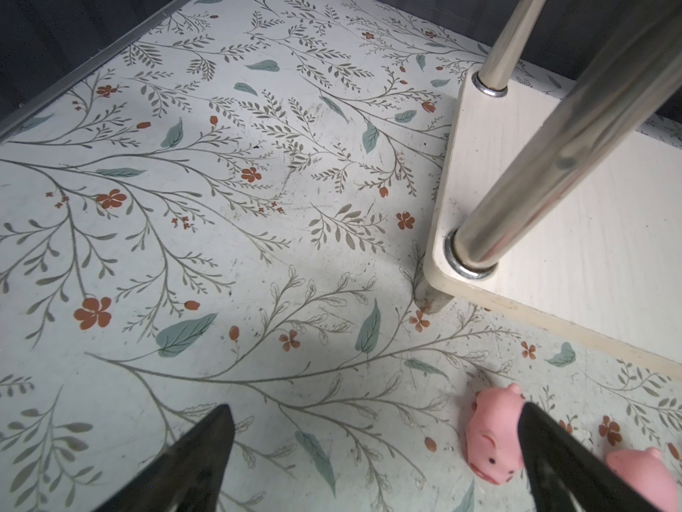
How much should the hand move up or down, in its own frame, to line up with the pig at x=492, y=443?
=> Down by 6.4 centimetres.
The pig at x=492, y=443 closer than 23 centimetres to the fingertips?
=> Yes.
